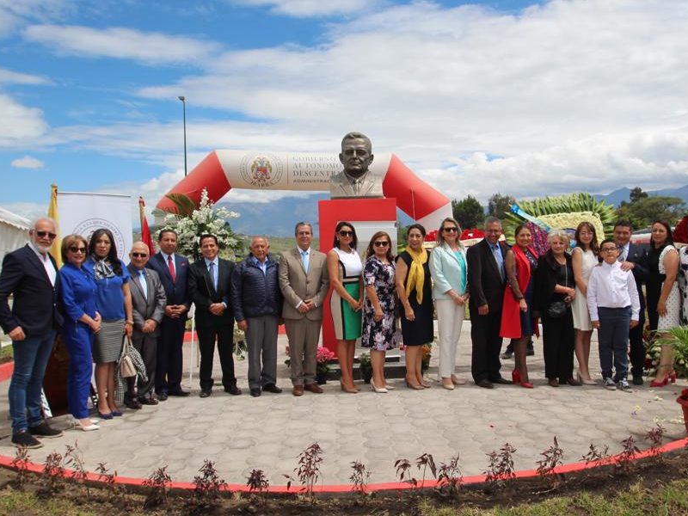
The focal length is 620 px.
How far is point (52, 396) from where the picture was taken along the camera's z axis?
5185 millimetres

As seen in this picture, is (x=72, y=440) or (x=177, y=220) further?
(x=177, y=220)

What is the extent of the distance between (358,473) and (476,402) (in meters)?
2.08

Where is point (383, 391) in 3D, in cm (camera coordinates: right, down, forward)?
(37, 125, 573)

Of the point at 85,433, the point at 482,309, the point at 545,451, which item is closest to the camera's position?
the point at 545,451

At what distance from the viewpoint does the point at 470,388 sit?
584 centimetres

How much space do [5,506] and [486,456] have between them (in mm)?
2732

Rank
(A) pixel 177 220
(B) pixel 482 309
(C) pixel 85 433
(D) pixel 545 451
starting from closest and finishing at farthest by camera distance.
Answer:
1. (D) pixel 545 451
2. (C) pixel 85 433
3. (B) pixel 482 309
4. (A) pixel 177 220

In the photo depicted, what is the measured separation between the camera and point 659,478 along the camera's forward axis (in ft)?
10.9

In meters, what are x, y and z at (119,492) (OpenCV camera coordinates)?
(-1.22, 1.28, 3.43)

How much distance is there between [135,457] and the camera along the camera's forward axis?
411cm

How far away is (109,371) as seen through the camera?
5204mm

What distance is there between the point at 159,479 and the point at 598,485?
2350mm

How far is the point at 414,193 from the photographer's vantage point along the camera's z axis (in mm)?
13438

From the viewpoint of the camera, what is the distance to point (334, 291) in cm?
588

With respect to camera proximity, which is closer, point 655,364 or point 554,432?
point 554,432

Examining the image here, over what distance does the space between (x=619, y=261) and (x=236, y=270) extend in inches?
145

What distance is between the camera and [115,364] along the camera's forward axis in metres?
5.22

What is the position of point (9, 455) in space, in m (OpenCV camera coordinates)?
(-2.23, 1.32, 4.25)

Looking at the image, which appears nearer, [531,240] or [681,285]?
[681,285]

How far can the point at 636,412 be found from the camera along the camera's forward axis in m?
4.82

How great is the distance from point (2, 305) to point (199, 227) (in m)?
2.65

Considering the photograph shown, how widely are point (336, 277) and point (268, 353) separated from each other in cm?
99
